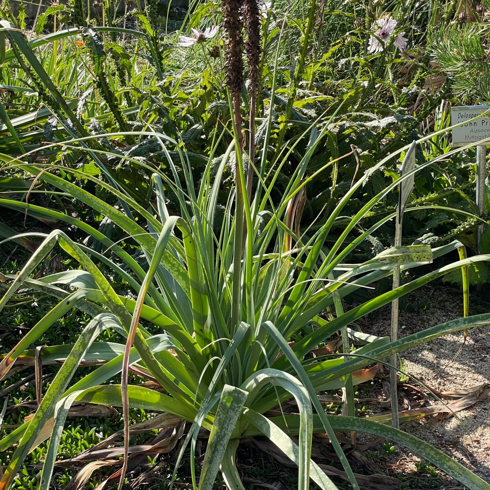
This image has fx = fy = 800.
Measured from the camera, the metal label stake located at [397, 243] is 1.092 metres away.
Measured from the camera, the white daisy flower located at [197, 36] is 1.566 metres away.
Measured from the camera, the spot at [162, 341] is 1.064 metres away.
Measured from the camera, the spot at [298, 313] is 1.118 metres away.
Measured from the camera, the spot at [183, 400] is 1.071 metres away.
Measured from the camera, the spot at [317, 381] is 1.104 metres away.
